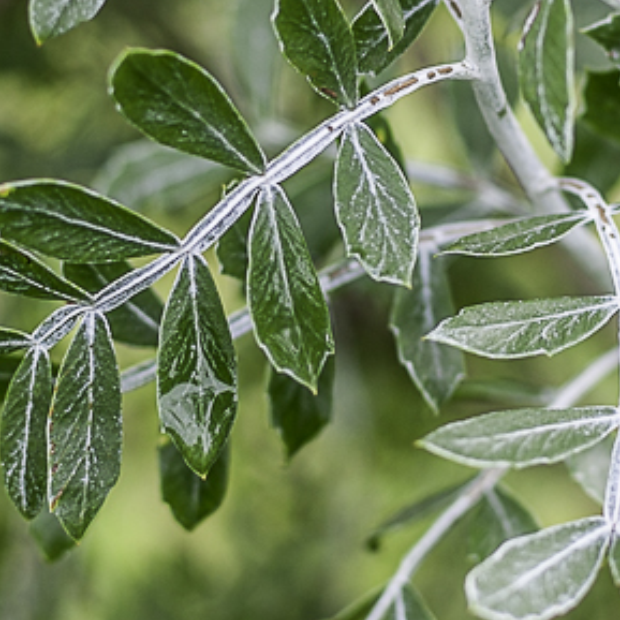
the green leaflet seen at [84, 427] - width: 0.4 inches
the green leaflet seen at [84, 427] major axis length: 1.2 inches
